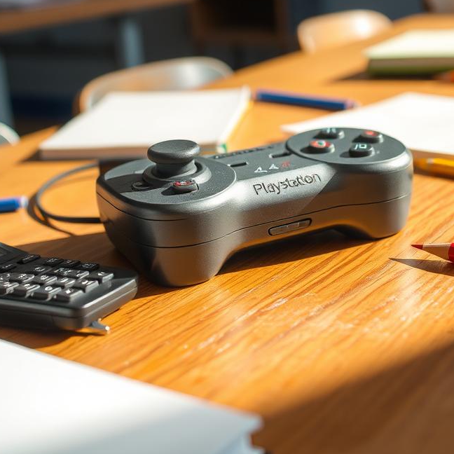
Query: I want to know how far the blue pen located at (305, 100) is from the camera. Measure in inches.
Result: The estimated depth of the blue pen located at (305, 100) from the camera is 40.5 in.
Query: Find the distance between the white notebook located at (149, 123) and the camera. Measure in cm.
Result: From where the picture was taken, the white notebook located at (149, 123) is about 96.0 cm away.
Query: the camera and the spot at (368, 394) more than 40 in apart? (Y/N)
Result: N
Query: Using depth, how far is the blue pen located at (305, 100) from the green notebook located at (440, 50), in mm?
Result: From the blue pen located at (305, 100) to the green notebook located at (440, 50) it is 165 mm.
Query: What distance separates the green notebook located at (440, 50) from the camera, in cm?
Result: The green notebook located at (440, 50) sits 112.8 cm from the camera.
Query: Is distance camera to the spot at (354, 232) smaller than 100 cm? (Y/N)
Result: Y
